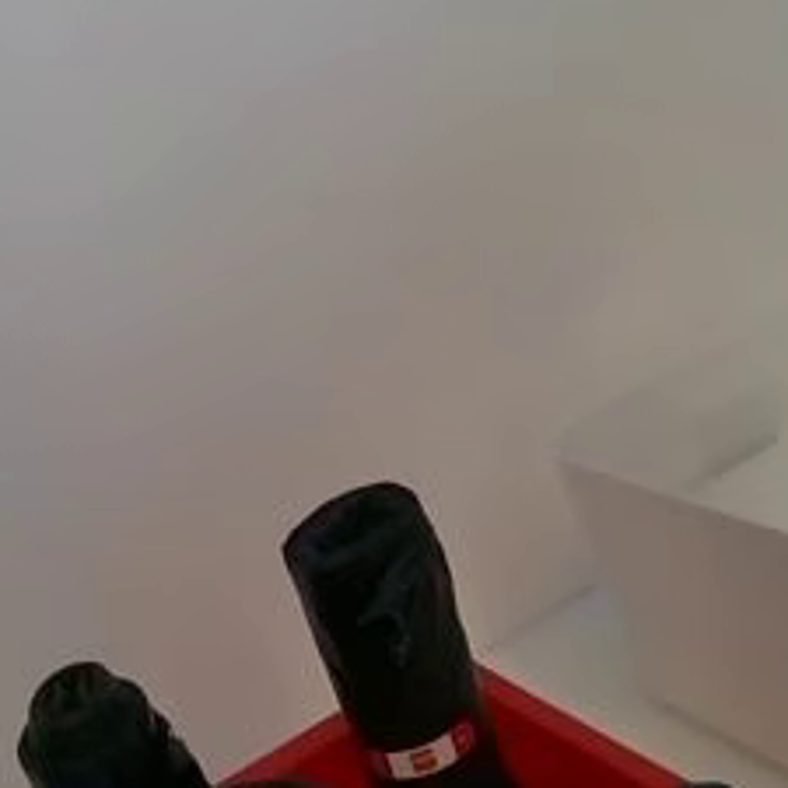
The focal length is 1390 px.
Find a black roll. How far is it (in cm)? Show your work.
Pixel: (365, 558)
Endpoints: (366, 745), (481, 701)
Size in pixels = sqrt((481 - 366)**2 + (745 - 701)**2) = 123 px
Actual size ~ 3.7 cm
Depth = focal length * actual size / size in pixels = 1390 * 3.7 / 123 = 41.8 cm
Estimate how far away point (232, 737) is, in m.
0.568
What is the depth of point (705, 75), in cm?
63.5
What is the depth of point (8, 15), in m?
0.483
